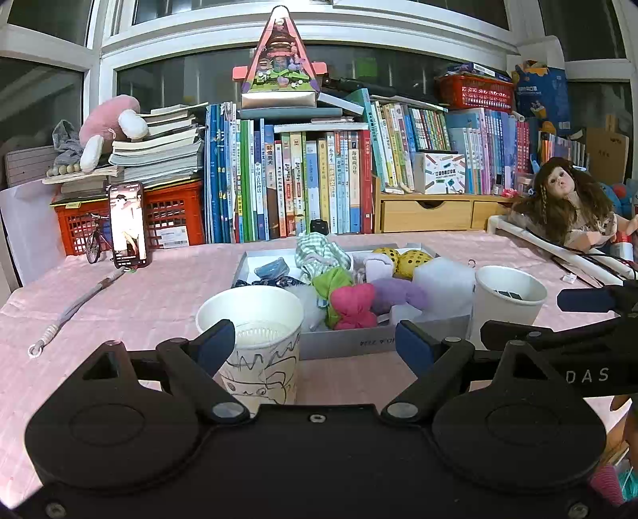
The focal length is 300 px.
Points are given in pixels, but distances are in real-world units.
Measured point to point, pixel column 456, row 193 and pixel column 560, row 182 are 0.259m apart.
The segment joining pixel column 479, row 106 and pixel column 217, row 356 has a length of 0.805m.
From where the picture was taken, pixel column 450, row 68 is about 0.628m away.
